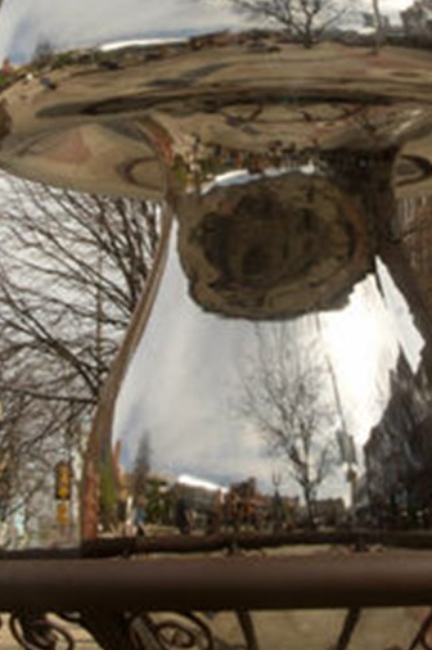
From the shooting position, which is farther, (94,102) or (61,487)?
(61,487)

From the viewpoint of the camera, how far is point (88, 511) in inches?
165

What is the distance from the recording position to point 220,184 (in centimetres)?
421

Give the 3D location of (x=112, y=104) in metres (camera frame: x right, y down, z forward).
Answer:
(-0.24, -0.50, 4.11)

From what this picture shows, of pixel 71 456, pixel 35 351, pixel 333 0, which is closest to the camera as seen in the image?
pixel 333 0

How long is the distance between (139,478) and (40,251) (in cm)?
2076

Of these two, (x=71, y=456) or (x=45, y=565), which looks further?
(x=71, y=456)

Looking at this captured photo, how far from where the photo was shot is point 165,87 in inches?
157

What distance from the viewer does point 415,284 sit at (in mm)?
4258

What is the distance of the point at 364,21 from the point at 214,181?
0.58 m

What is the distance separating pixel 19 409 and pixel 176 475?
23041 mm

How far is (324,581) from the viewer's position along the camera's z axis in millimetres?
3175

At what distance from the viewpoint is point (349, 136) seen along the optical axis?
165 inches

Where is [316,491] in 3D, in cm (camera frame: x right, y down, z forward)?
(22, 36, 390)

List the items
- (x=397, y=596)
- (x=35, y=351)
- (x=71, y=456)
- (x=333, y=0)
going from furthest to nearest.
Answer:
(x=71, y=456) → (x=35, y=351) → (x=333, y=0) → (x=397, y=596)

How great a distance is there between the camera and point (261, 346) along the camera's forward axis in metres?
4.03

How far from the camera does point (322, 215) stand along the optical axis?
13.7ft

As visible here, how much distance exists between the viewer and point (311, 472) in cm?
391

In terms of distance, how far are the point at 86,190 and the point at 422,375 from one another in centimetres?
140

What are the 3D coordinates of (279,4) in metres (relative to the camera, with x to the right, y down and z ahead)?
(0.14, -0.69, 3.86)

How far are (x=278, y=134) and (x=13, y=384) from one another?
21.7 m

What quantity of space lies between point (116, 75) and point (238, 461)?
2.94 feet

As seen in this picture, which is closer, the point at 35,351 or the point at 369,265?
the point at 369,265
